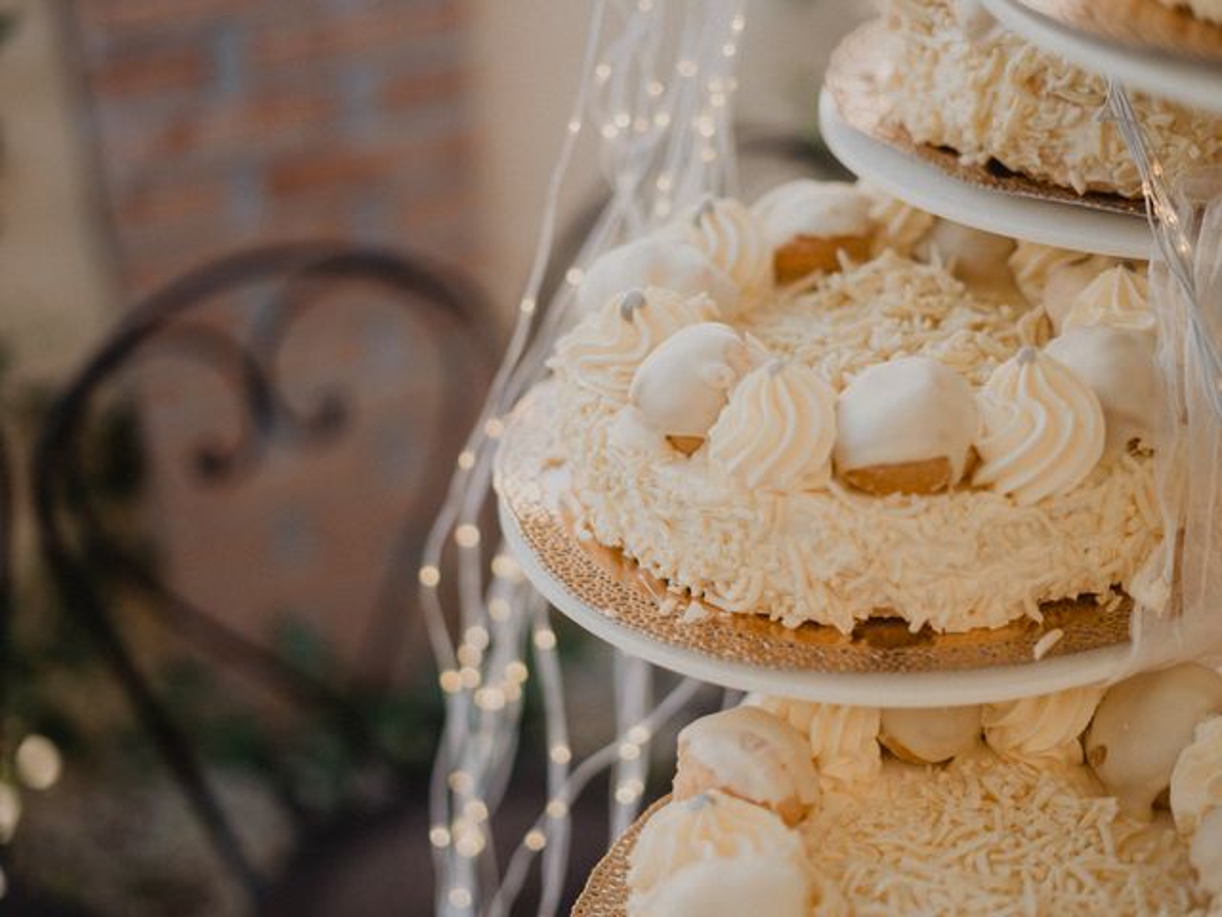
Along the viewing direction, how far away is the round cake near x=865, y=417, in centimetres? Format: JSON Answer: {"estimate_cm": 97.2}
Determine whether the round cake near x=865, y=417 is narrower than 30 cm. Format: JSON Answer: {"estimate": true}
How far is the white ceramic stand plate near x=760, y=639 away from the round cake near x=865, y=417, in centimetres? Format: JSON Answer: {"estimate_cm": 9.1}
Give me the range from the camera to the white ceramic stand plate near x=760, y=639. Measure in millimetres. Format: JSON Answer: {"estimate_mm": 979}
